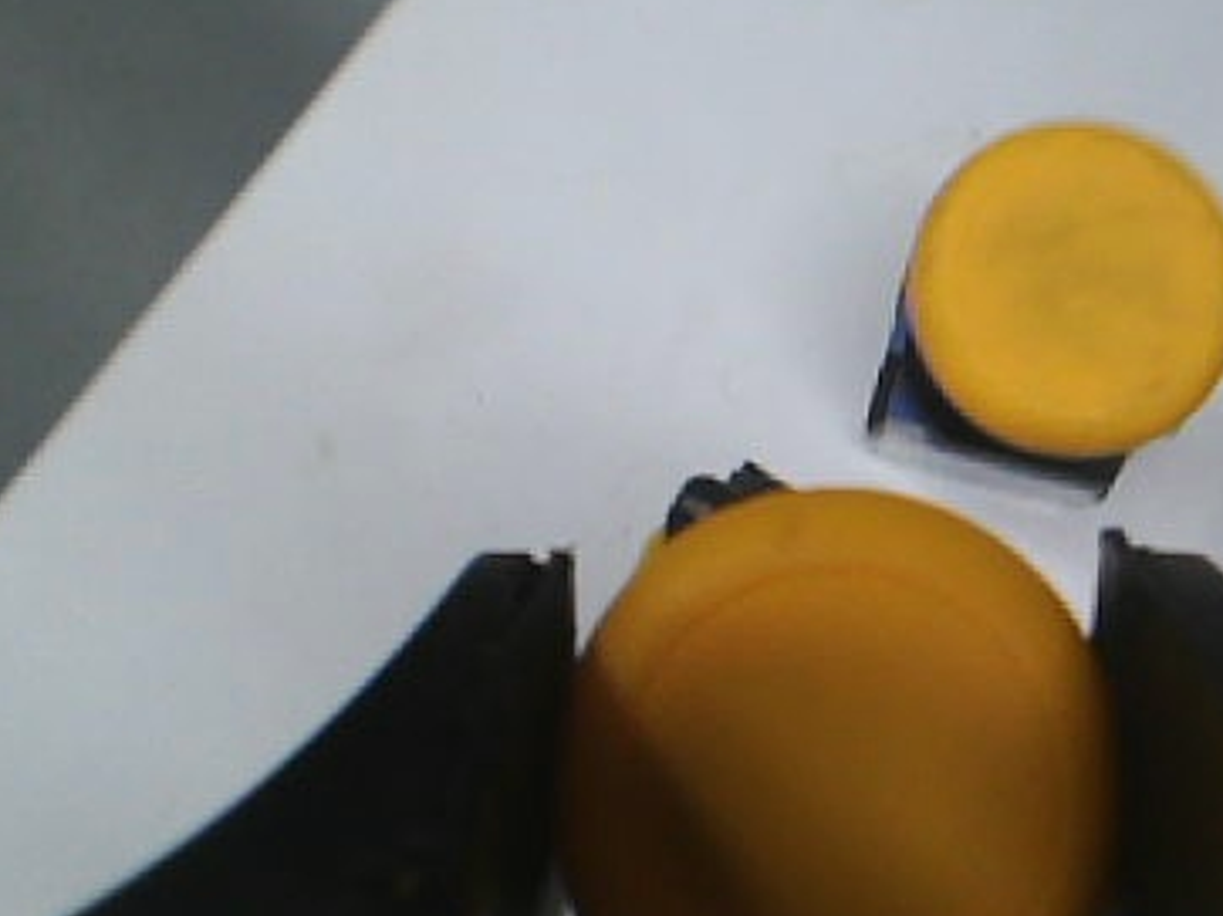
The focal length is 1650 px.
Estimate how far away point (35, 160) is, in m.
1.06
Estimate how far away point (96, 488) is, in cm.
25.1
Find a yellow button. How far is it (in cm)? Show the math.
Position in the image: (842, 772)
Opposite edges: (565, 790), (1113, 790)
Apparent size = 1113 - 565 = 548 px
True size ≈ 3.7 cm
Depth = focal length × true size / apparent size = 1650 × 3.7 / 548 = 11.1 cm
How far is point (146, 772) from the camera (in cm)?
24.3
